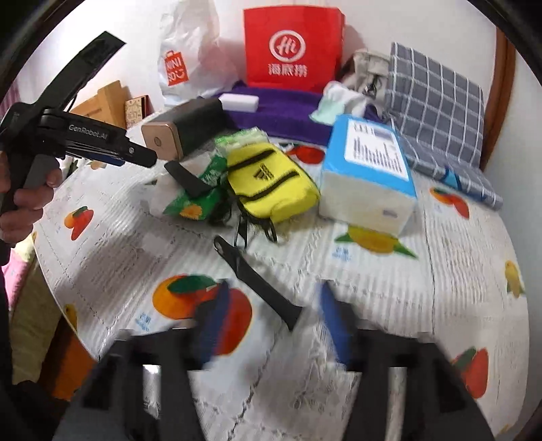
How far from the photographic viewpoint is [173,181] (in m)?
0.236

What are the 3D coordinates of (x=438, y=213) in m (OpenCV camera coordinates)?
(0.210, -0.023, 0.209)

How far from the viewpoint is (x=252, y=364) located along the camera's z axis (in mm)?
116

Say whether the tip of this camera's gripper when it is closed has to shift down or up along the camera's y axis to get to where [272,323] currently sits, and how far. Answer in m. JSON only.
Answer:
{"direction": "down", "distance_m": 0.028}

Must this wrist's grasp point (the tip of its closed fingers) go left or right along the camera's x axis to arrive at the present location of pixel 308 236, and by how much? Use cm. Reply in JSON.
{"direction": "right", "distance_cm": 2.8}

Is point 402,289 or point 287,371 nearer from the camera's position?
point 287,371

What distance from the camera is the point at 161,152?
269 mm

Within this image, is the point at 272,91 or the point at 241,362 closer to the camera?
the point at 241,362

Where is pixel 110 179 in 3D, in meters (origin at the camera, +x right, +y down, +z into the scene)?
(-0.269, -0.084, 0.255)

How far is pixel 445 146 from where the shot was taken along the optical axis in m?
0.307

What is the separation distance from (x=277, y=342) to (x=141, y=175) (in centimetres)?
28.3

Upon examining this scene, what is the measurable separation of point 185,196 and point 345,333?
0.186m

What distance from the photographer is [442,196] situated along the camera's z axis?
0.231 metres

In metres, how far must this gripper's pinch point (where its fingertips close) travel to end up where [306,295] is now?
0.032

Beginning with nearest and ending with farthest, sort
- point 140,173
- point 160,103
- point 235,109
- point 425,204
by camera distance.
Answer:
point 425,204 < point 140,173 < point 235,109 < point 160,103

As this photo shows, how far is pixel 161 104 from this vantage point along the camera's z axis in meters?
0.676

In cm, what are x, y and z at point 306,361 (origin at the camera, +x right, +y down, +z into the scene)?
(2.1, 8.6, 11.7)

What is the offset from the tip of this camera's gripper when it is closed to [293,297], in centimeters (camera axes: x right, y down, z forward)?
(1.3, 1.3, 1.9)

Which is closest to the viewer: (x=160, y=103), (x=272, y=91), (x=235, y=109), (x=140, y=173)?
(x=140, y=173)

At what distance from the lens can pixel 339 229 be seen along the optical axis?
19.0cm

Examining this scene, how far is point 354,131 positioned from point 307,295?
0.185m

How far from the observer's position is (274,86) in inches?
16.97

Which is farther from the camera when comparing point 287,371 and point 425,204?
point 425,204

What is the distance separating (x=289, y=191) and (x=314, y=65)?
0.398 metres

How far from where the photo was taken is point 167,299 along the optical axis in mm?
143

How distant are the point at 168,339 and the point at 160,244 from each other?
5.27 inches

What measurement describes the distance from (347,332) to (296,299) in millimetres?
76
